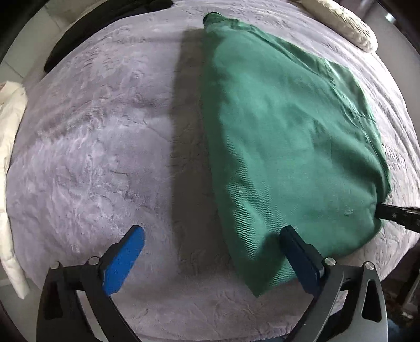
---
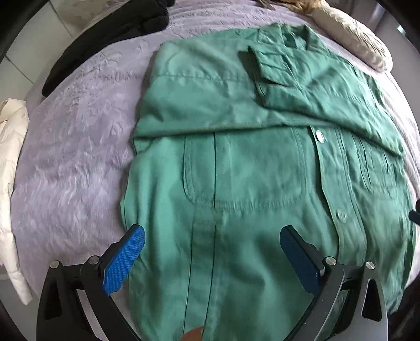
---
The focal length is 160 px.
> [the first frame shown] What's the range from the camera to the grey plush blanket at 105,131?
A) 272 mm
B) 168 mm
B
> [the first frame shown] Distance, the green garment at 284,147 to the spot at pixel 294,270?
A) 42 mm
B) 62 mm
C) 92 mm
C
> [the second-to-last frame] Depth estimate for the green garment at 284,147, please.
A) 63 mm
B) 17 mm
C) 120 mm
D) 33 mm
C
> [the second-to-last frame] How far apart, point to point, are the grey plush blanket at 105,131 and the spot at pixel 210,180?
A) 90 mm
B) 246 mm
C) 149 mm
C
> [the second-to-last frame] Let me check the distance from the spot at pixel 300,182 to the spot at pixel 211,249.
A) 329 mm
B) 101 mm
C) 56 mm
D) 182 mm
B
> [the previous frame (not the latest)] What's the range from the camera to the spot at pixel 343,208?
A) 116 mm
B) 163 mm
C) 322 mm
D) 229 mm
A
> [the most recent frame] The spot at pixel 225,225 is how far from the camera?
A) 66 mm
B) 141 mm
B
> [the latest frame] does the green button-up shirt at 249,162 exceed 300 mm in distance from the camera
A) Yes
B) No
B
